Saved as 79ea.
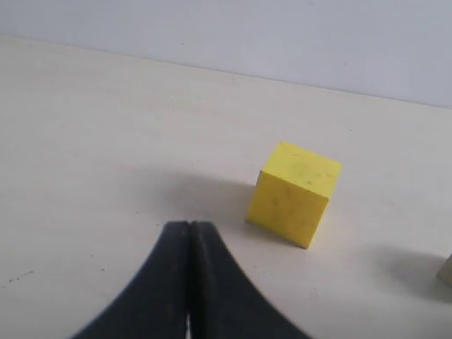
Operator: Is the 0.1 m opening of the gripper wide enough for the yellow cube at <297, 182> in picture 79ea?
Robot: Yes
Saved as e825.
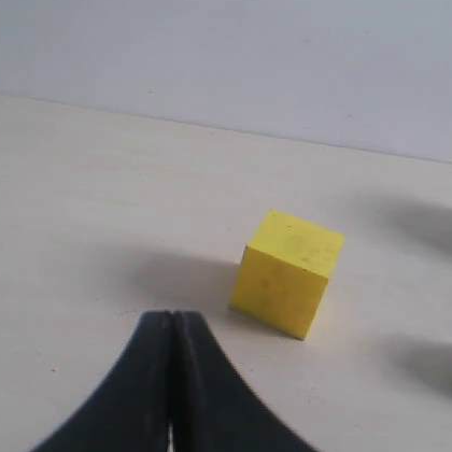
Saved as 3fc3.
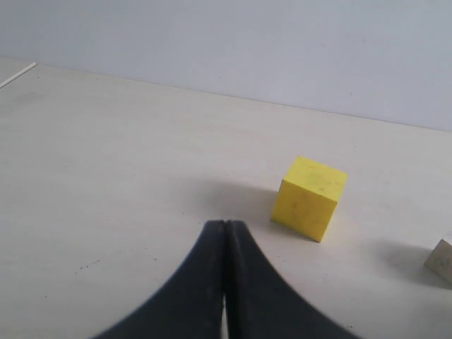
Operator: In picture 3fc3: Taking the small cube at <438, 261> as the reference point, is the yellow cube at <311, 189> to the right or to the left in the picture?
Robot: Left
